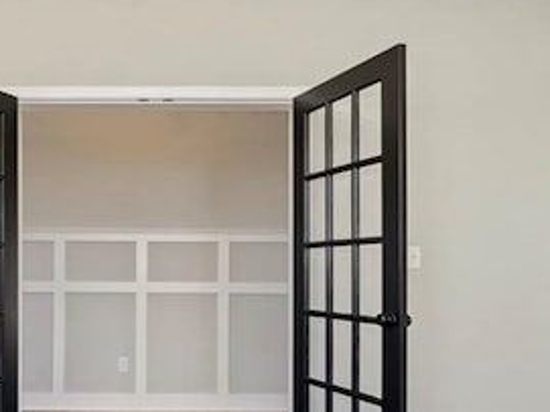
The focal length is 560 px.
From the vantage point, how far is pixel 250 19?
3234 mm

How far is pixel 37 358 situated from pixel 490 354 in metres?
3.27

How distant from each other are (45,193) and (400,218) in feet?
10.3

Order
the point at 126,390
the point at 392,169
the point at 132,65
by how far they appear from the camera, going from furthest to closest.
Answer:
the point at 126,390, the point at 132,65, the point at 392,169

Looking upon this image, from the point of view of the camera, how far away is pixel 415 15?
135 inches

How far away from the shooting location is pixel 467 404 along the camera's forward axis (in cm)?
318

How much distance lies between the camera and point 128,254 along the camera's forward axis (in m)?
4.56

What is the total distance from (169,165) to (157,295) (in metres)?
1.09

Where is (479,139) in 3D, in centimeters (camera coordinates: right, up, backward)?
(103, 32, -339)

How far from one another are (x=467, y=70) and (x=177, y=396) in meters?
3.03

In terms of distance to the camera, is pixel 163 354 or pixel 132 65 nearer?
pixel 132 65

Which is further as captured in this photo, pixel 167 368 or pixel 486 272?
pixel 167 368

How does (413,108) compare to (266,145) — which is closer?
(413,108)

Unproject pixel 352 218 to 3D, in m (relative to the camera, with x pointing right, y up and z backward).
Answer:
(0.33, -0.07, -2.80)

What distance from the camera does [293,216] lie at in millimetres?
3141

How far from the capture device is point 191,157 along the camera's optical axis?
4.78 metres

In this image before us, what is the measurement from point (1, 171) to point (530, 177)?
2799 millimetres

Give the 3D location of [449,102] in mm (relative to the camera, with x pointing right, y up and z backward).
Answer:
(874, 517, -3385)

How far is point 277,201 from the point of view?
4.89 m

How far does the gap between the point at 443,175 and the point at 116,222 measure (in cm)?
252

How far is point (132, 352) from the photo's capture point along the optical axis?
14.5 ft

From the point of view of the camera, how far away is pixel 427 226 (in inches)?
129

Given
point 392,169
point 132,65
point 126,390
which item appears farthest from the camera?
point 126,390
